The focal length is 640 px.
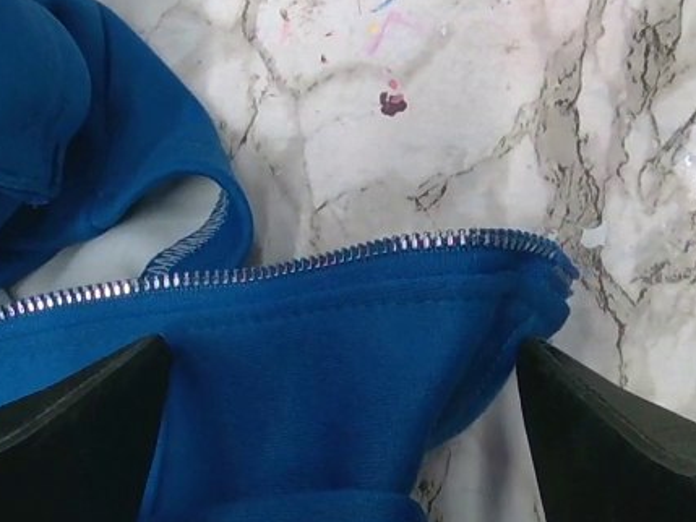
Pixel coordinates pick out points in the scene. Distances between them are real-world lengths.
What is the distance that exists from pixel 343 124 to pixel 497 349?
100 mm

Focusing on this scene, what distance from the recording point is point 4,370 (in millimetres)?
157

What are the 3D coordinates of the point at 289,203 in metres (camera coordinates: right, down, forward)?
(-0.019, -0.019, 0.213)

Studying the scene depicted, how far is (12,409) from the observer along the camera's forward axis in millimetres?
101

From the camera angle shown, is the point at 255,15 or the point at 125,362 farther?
the point at 255,15

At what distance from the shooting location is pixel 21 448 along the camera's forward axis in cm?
8.8

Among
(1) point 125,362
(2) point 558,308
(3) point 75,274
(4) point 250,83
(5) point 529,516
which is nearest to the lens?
(1) point 125,362

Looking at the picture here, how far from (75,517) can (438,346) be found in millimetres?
76

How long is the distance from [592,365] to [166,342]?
117mm

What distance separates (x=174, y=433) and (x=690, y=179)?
156 mm

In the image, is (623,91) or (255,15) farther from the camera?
(255,15)

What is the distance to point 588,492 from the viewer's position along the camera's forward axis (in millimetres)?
101

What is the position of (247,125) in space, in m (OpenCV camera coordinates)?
(-0.035, -0.047, 0.223)

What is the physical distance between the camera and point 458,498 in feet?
0.600

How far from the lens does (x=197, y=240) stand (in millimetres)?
192

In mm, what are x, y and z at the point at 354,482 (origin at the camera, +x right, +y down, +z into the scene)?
(1, 48, 137)

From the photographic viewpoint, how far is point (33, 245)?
0.650ft

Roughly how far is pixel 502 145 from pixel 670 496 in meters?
0.139

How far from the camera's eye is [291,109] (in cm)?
21.9

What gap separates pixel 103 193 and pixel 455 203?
0.355 ft

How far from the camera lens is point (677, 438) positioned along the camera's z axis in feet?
0.281

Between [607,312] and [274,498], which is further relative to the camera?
[607,312]

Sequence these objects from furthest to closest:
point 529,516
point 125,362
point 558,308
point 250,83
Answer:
point 250,83
point 529,516
point 558,308
point 125,362
